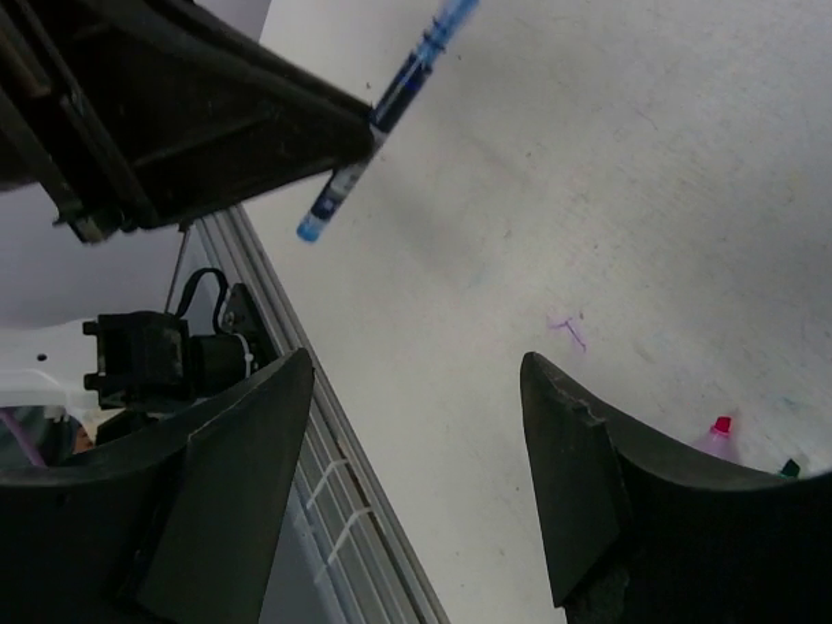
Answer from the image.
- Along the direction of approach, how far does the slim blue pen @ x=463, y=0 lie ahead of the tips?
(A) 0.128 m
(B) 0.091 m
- (B) 0.091 m
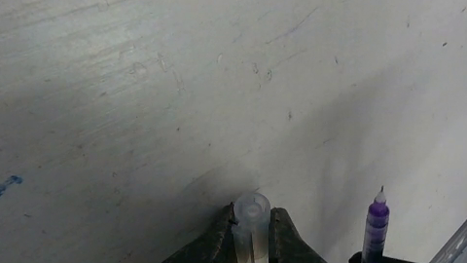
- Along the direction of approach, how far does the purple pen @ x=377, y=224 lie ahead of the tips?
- 0.008 m
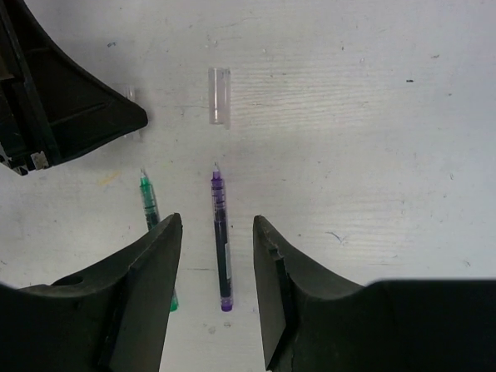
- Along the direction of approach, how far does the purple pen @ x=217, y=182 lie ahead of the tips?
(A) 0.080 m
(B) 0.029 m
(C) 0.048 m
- (A) 0.080 m
